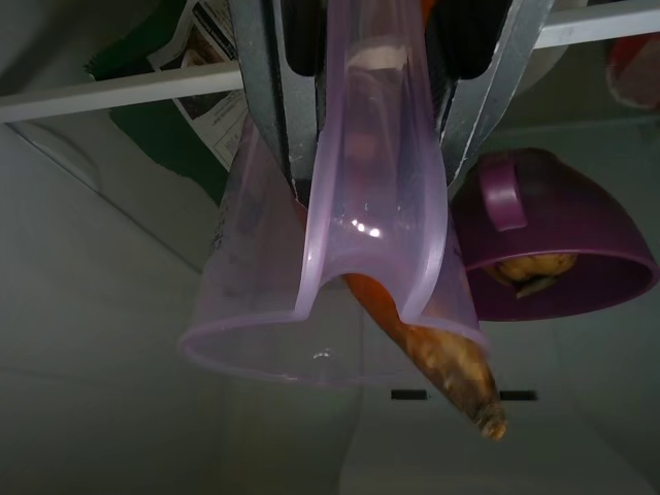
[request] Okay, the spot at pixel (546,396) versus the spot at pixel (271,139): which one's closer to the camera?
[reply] the spot at pixel (271,139)
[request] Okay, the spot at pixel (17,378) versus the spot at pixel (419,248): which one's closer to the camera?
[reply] the spot at pixel (419,248)
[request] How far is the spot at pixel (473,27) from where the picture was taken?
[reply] 6.5 cm
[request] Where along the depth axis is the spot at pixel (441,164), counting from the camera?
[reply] 7.1 cm
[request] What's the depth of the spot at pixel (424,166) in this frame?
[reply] 7.1 cm
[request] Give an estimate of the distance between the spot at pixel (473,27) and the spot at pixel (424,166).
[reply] 2.3 cm
